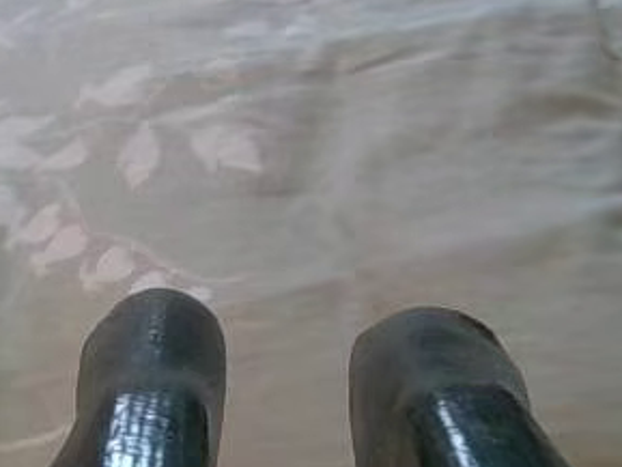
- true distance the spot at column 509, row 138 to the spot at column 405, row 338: 12.5 inches.
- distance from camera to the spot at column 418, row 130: 15.8 inches.
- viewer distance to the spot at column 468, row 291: 13.4 inches.
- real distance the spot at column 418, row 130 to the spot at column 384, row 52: 2.3 inches.
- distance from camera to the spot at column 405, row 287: 13.5 inches.
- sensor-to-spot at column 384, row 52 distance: 17.3 inches.
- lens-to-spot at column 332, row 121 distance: 16.1 inches.
